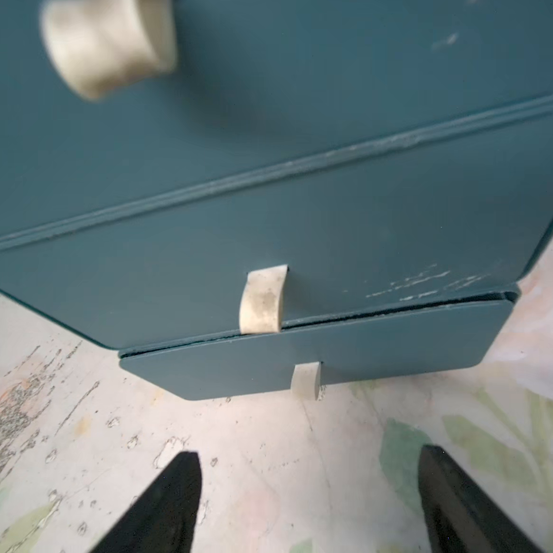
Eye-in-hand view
Operator: What direction, left or right, puts the gripper in line with the drawer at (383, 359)?
Robot: right
Operator: Advance the TCP 100 mm along its approach direction: would it remain short of the drawer? Yes or no?
Robot: no
